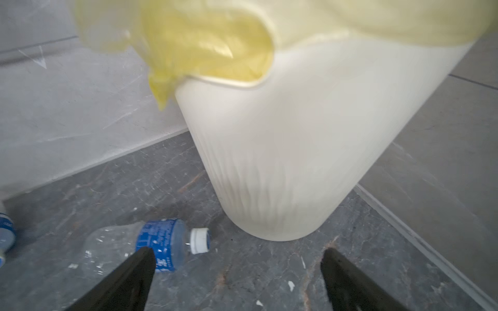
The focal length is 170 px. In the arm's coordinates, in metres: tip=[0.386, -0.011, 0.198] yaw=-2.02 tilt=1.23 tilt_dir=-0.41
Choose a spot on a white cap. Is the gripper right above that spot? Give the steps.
White cap: at (199, 233)
Spot straight below the gripper: (250, 301)
Gap right in the image ≈ -0.064 m
Gap up in the image ≈ 0.064 m
Image right, in the arm's axes = (cos(yaw), sin(yaw)) = (cos(-2.02), sin(-2.02)) = (-0.434, -0.901)
Image up, in the arm's axes = (-sin(yaw), cos(yaw)) = (0.901, -0.434)
Move = gap right × image right + gap up × image up = -0.064 × (-0.434, -0.901) + 0.064 × (0.901, -0.434) = (0.085, 0.030) m
Target = tip + move = (0.386, -0.011) + (0.085, 0.030) = (0.471, 0.019) m
Distance to move = √(0.085² + 0.030²) = 0.090 m
Lined up (within 0.02 m)? 0.090 ≥ 0.02, so no
